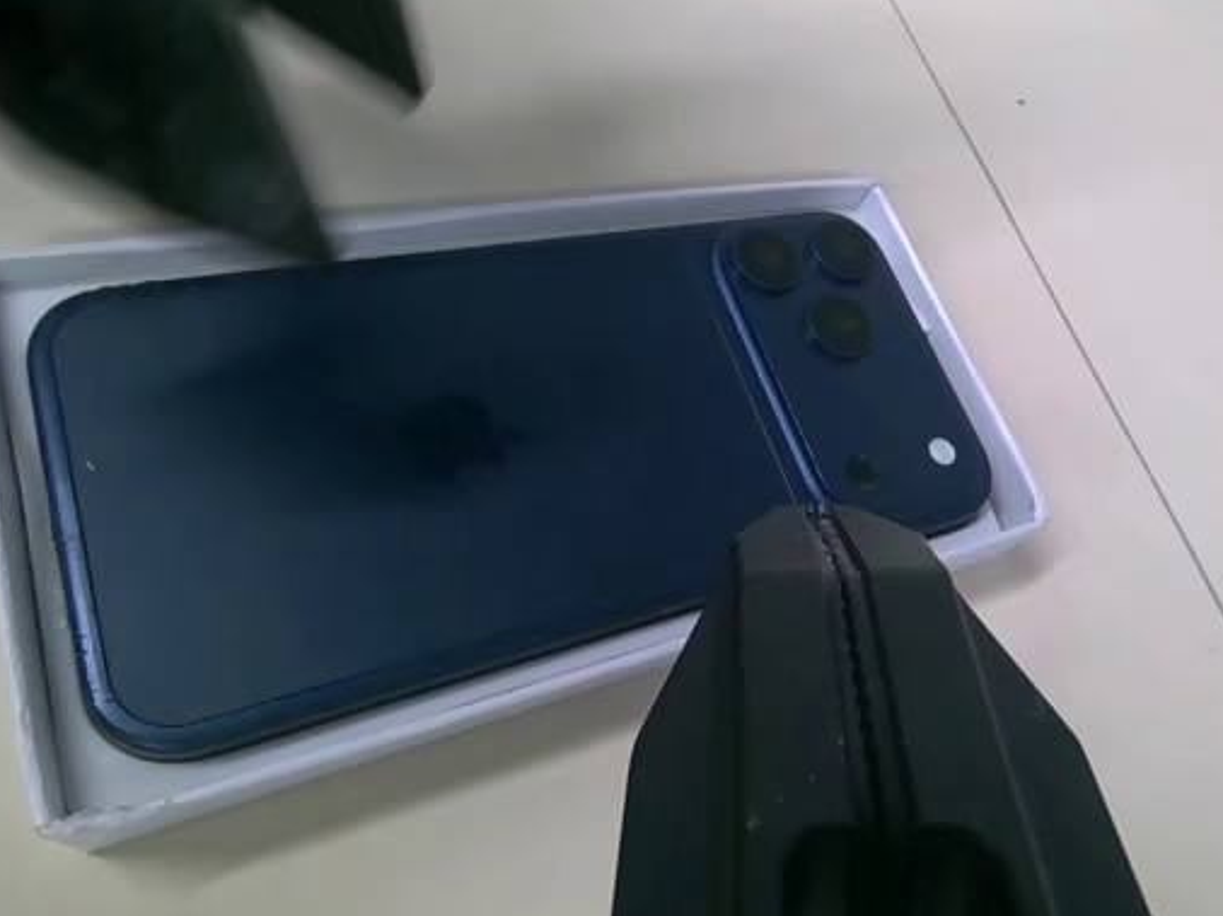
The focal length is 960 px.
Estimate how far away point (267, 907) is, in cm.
13.9
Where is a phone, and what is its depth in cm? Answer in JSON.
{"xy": [735, 358], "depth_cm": 19.9}
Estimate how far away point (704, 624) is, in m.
0.074
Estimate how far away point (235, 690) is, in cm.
13.8
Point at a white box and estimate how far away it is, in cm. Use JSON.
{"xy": [97, 798], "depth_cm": 13.4}
